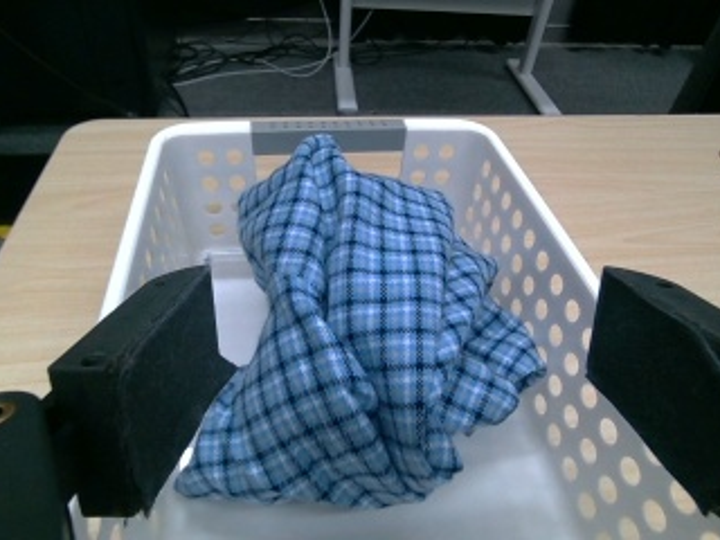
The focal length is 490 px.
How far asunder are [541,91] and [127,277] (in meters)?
1.959

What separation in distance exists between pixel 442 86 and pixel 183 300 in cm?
198.0

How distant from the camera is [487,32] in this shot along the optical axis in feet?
7.114

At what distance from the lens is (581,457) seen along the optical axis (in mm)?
183

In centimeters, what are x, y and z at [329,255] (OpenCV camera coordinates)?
(-1.0, -0.5, 16.7)

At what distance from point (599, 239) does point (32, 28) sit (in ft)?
4.967

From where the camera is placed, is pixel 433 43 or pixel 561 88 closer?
pixel 561 88

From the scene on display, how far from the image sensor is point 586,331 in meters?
0.180

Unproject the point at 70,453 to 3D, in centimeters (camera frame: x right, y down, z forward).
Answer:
(-3.7, 2.4, 6.2)

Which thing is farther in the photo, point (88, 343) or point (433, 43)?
point (433, 43)

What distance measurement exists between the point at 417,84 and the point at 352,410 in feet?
6.296

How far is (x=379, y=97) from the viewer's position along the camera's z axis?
1781mm

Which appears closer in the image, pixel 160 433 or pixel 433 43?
pixel 160 433

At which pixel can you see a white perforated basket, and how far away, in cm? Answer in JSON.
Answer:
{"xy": [167, 192], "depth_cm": 22.8}

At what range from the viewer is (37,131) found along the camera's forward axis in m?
1.494

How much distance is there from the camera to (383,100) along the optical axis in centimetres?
177.4

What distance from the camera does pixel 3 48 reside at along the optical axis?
128.9 centimetres

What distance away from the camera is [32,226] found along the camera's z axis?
29.0 cm

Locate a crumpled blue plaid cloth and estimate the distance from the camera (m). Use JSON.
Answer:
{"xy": [370, 327], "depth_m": 0.147}
